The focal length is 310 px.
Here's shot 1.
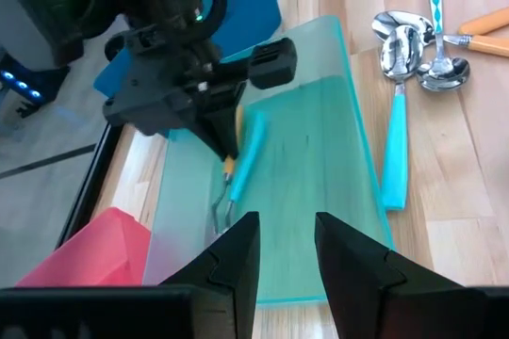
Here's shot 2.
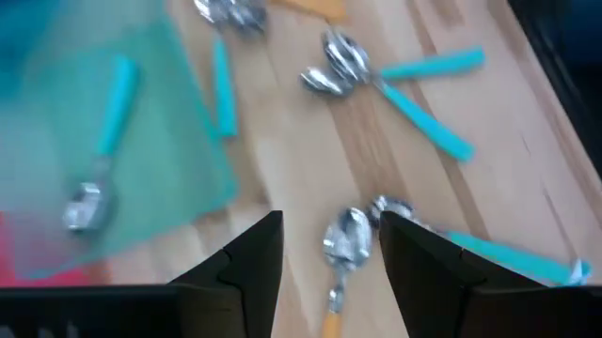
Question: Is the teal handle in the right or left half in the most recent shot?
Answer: Right

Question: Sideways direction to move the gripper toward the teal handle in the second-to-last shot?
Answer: Right

